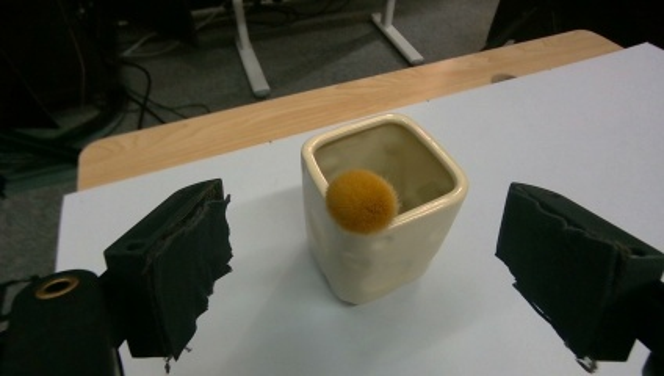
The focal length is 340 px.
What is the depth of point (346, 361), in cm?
22.8
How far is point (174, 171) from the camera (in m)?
0.331
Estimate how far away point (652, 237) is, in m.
0.295
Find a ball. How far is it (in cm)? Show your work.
Position in the image: (360, 202)
Edge pixels: (337, 177), (385, 226)
Apparent span = √((385 - 337)² + (226 - 177)²) = 69 px
True span ≈ 2.8 cm
Distance = focal length × true span / apparent span = 340 × 2.8 / 69 = 13.8 cm
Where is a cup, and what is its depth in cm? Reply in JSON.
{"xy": [376, 259], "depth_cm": 18.8}
